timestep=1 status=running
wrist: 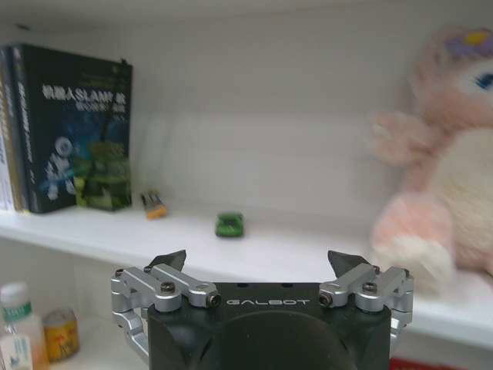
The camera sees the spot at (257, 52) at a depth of 51.0 centimetres.
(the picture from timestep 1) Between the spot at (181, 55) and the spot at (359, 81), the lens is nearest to the spot at (359, 81).
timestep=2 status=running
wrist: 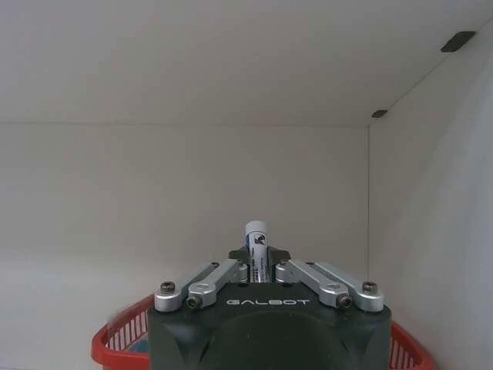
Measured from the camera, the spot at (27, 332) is 37.0 centimetres away.
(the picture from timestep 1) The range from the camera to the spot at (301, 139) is 51.1 centimetres.
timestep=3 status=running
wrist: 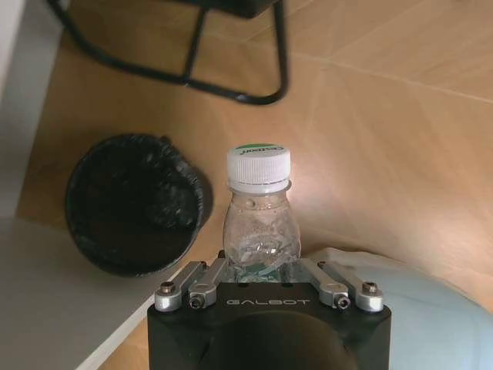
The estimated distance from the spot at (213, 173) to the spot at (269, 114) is 21.0 centimetres.
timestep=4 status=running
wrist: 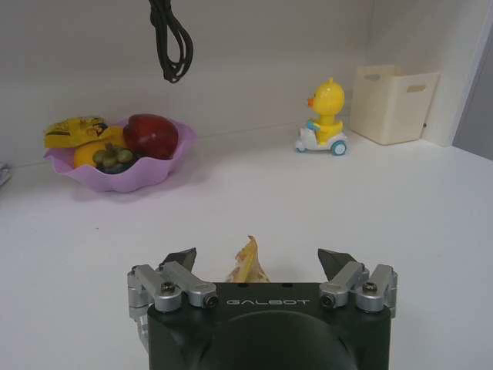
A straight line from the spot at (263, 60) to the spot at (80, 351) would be 54.3 centimetres long.
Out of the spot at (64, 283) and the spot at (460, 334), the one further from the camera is the spot at (64, 283).
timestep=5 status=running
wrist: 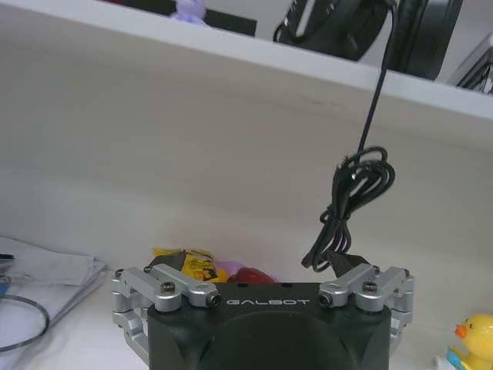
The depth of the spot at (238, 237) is 52.2 centimetres.
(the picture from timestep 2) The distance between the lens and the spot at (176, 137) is 38.0 centimetres.
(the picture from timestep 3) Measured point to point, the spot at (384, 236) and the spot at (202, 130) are 54.9 centimetres apart.
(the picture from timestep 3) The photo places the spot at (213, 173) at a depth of 78.9 centimetres.
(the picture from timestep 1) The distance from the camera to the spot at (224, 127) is 56.2 centimetres.
